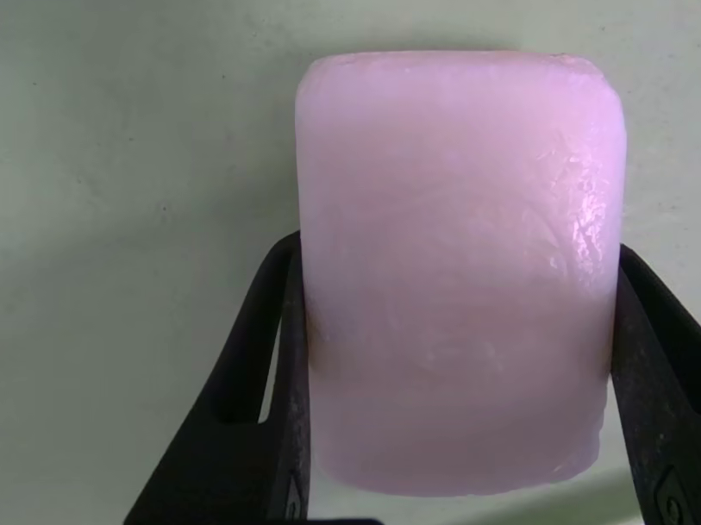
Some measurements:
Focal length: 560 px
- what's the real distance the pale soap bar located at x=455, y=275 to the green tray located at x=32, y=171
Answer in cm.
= 10.1
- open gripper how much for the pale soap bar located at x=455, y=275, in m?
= 0.064
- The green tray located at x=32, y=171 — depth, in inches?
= 5.0
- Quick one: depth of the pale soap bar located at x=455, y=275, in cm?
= 10.8
